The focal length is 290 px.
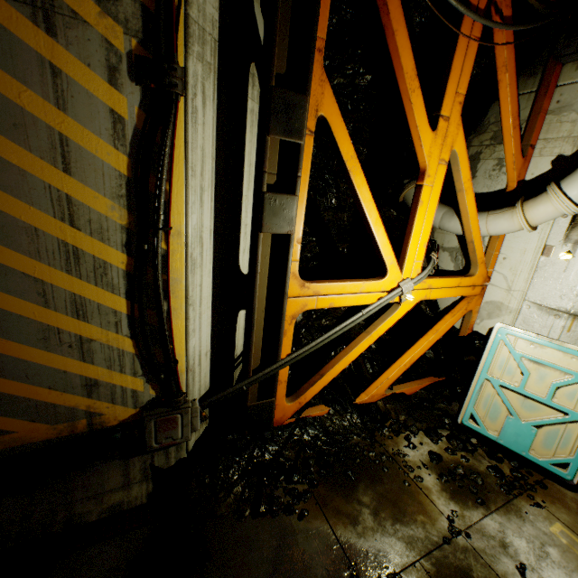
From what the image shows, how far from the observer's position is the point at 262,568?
3.07 m

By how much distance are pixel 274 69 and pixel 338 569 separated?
532 centimetres

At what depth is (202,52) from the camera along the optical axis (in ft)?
9.09

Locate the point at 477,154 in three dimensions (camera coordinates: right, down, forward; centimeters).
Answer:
(398, -283, 611)

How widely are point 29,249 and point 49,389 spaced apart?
1.49 m

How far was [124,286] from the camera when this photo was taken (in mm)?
3021

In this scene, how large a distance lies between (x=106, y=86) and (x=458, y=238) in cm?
680

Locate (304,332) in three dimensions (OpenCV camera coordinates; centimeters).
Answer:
(33, 92, 605)

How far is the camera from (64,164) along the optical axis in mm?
2504

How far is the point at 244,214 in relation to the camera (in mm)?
4188

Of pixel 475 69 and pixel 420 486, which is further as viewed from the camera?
pixel 475 69

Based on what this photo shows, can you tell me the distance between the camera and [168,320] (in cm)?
334

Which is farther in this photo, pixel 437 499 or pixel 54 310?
pixel 437 499

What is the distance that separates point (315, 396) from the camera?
533 centimetres

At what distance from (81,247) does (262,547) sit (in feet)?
12.3

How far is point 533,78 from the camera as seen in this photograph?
519 centimetres

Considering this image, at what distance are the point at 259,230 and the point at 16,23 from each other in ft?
8.08

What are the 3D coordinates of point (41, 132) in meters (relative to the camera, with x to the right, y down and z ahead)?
(-2.03, -1.29, 2.38)

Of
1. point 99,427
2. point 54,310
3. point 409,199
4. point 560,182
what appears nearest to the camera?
point 54,310

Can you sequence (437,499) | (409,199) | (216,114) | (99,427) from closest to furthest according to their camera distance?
(216,114), (99,427), (437,499), (409,199)

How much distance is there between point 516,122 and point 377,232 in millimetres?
3164

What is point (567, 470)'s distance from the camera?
169 inches

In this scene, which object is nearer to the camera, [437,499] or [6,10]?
[6,10]
